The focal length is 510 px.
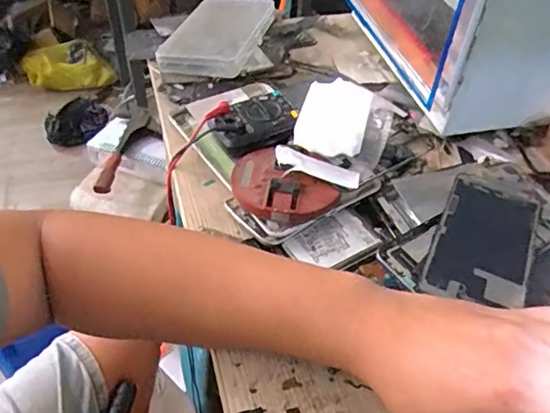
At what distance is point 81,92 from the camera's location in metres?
1.801

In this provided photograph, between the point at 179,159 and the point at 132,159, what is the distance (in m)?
0.572

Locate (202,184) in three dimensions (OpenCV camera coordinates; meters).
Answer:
(-0.069, -0.021, 0.489)

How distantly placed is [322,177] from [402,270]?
11.2 centimetres

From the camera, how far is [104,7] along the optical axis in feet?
5.354

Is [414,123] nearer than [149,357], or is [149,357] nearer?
[414,123]

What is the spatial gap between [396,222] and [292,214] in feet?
0.312

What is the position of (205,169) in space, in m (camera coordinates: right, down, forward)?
(-0.068, -0.036, 0.504)

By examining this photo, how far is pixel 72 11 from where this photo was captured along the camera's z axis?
6.663 ft

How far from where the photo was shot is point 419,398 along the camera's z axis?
0.948ft

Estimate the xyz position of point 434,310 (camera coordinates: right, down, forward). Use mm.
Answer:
(97, 63, 311)

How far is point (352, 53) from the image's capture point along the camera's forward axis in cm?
67.7

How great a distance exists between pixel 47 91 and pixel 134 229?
1653 millimetres

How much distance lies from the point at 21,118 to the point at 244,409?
1.666 m

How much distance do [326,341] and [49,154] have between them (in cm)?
156.3

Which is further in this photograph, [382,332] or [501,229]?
[501,229]

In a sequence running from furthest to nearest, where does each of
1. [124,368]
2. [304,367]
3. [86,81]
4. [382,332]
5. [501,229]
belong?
[86,81] > [124,368] > [501,229] > [304,367] > [382,332]

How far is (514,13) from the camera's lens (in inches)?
17.72

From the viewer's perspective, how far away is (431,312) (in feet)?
1.016

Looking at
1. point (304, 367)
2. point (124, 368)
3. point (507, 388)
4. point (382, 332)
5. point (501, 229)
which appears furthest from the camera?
point (124, 368)

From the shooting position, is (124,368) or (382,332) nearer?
(382,332)

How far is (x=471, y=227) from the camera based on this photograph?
1.388 feet

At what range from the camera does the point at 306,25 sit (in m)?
0.717
